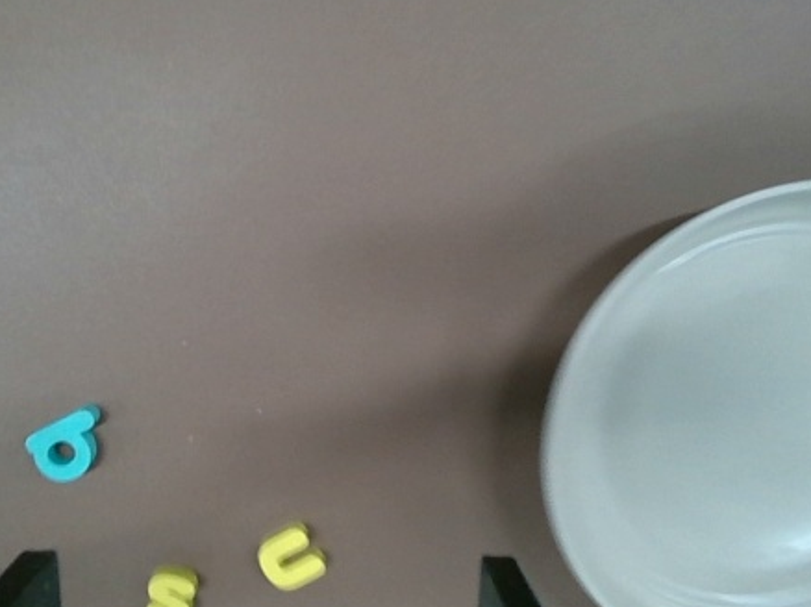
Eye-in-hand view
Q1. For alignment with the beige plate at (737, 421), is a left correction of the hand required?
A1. no

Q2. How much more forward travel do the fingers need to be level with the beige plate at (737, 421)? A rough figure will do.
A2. 0.12 metres

